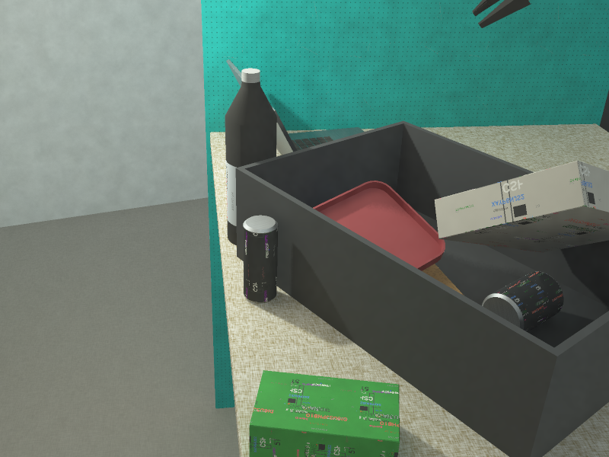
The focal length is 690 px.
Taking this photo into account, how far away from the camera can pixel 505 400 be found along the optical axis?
0.809m

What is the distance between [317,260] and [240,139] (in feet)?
0.852

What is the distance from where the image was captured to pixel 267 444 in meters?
0.786

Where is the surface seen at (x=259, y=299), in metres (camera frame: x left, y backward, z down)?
(0.070, -1.083, 0.112)

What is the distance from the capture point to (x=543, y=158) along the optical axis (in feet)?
5.443

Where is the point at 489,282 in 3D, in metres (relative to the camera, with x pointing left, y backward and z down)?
(-0.312, -1.164, 0.091)

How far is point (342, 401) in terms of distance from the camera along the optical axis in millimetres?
814

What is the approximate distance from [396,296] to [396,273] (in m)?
0.034

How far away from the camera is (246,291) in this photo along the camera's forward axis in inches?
42.83

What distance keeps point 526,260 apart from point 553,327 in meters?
0.180

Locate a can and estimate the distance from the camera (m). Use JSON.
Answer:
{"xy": [260, 258], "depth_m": 1.047}

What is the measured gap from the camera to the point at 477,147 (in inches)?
67.28

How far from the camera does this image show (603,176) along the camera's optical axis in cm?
85.4

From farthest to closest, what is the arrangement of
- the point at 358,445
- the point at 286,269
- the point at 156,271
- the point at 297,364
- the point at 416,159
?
the point at 156,271 > the point at 416,159 > the point at 286,269 > the point at 297,364 > the point at 358,445

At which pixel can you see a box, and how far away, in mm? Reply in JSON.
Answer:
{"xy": [323, 417], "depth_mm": 789}

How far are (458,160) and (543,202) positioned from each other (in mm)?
441

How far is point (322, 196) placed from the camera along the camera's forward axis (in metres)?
1.278

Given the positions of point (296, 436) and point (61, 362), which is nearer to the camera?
point (296, 436)

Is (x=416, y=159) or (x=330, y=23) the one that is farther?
(x=330, y=23)
